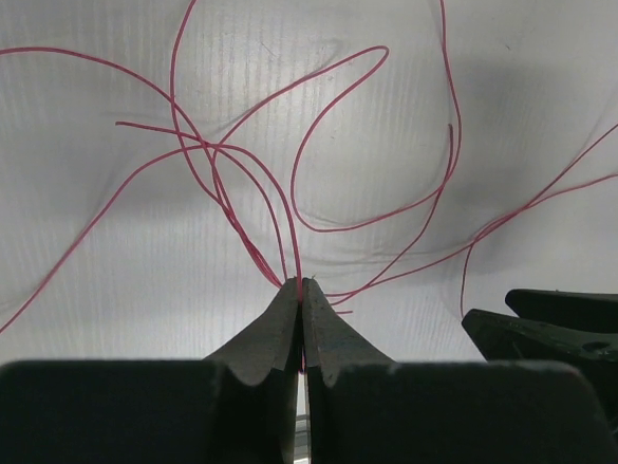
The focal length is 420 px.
Q: Does the camera see the spot at <289, 134> at a greater distance than the spot at <579, 42>?
A: No.
Q: What's the distance between the spot at <557, 294> and the spot at <377, 105>? Give it in inches. Round it.
A: 6
Q: Which is farther away in this picture, the spot at <355, 5> or the spot at <250, 320>?
A: spot at <250, 320>
Q: Checking: how far is the spot at <579, 42> from the spot at <289, 134>? Give it in inches. Round it.
A: 7
